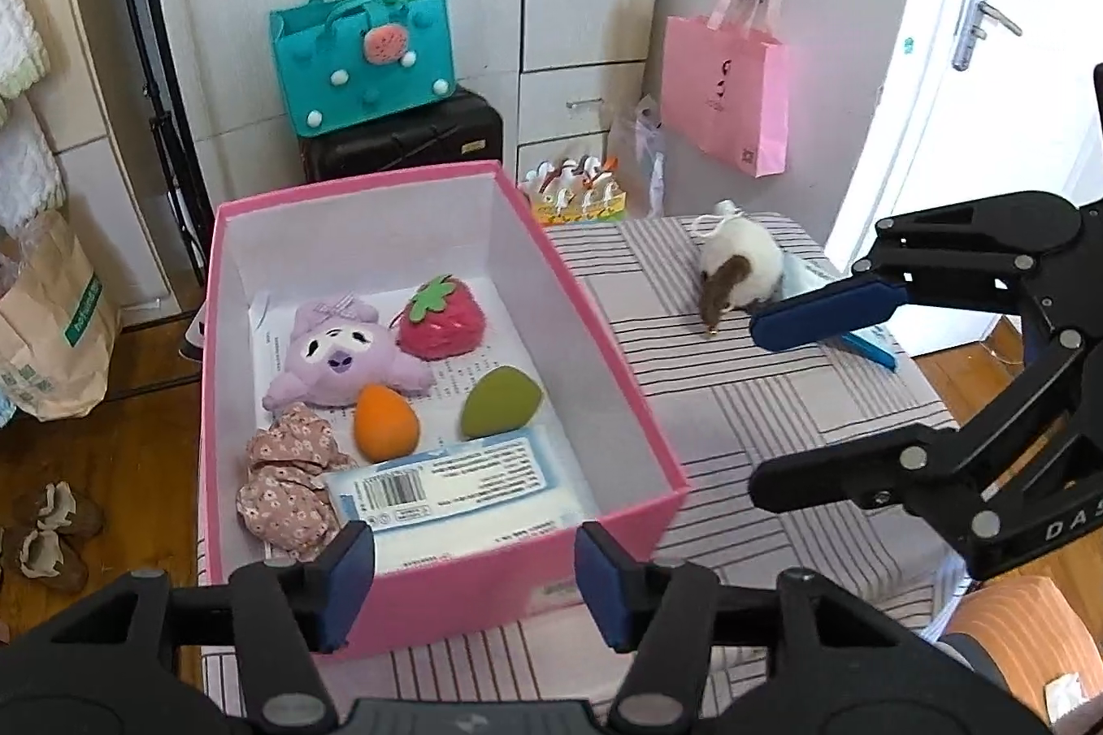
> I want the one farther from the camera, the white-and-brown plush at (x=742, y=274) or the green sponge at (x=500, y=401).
The white-and-brown plush.
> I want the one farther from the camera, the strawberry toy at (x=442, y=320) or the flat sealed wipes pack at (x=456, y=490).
The strawberry toy.
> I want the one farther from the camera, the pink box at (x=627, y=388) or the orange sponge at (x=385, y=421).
The orange sponge.
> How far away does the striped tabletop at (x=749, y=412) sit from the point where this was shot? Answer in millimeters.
409 millimeters.
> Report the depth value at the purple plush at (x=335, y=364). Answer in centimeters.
38.5 centimeters.
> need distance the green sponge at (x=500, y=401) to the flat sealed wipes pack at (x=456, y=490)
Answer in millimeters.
67 millimeters.
